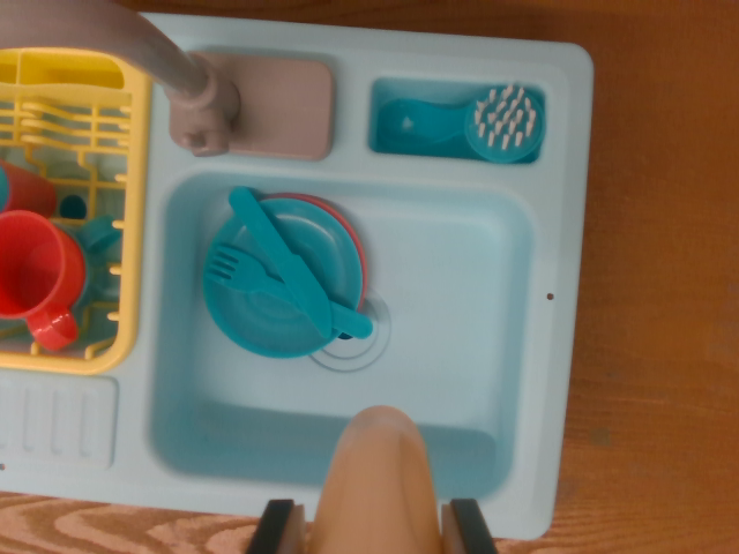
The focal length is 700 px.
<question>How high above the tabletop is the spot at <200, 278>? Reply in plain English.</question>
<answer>Its height is 0.049m.</answer>
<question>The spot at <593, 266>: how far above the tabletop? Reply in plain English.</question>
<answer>Its height is 0.000m.</answer>
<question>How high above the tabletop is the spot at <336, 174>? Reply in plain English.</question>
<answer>It's 0.099m up.</answer>
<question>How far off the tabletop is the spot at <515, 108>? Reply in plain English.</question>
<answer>Its height is 0.104m.</answer>
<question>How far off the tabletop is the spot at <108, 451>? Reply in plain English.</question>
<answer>Its height is 0.100m.</answer>
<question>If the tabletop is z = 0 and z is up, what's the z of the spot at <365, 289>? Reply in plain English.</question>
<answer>It's 0.050m up.</answer>
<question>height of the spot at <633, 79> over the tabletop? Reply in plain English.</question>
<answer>Its height is 0.000m.</answer>
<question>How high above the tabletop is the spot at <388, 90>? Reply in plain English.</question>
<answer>It's 0.081m up.</answer>
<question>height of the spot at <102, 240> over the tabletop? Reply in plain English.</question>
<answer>It's 0.082m up.</answer>
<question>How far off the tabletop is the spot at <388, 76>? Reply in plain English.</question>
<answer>Its height is 0.100m.</answer>
